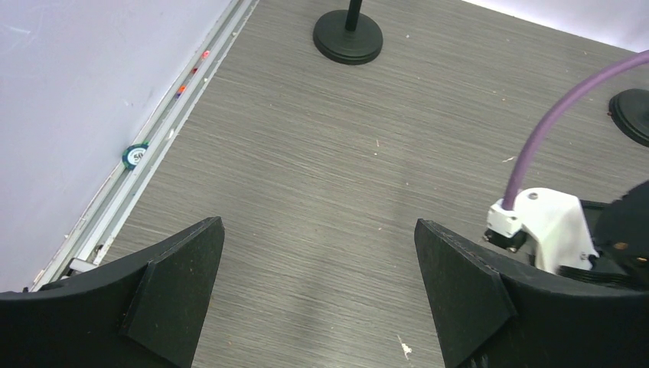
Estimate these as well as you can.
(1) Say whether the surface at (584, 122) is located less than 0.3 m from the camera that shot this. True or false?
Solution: False.
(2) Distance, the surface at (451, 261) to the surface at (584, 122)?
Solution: Roughly 0.549 m.
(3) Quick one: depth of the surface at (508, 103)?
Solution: Roughly 0.504 m.
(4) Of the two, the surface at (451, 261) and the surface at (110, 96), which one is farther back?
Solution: The surface at (110, 96).
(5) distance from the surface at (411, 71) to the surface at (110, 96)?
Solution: Roughly 0.408 m.
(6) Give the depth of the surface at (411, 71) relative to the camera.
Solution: Roughly 0.507 m.
